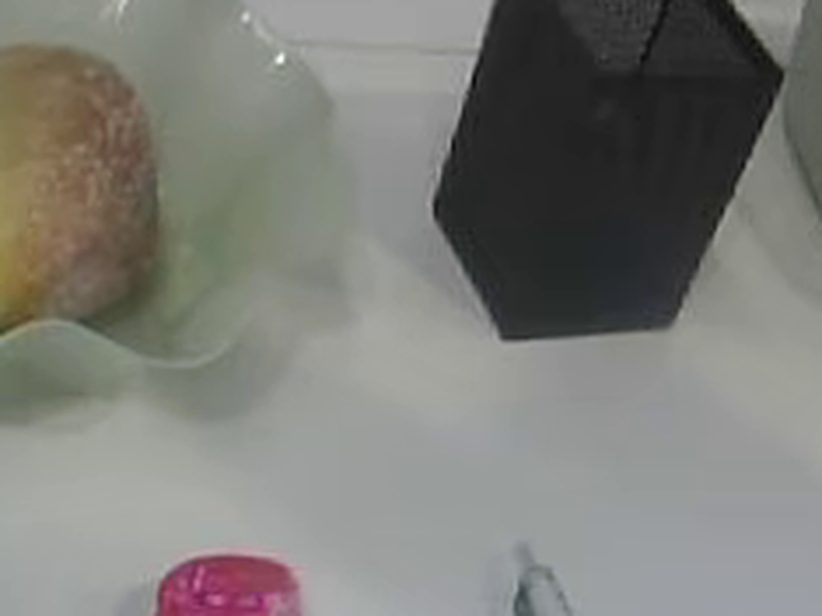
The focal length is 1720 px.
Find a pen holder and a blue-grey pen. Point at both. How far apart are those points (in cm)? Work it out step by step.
Pen holder: pixel (620, 89), depth ≈ 53.1 cm
Blue-grey pen: pixel (543, 614), depth ≈ 51.0 cm
Offset across the image ≈ 16.3 cm
Depth offset = 53.1 − 51.0 = 2.1 cm
Straight-line distance = √(offset across the image² + depth offset²) = √(16.3² + 2.1²) = 16.4 cm
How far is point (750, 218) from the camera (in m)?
0.703
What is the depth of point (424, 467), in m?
0.546
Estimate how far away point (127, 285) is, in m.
0.527
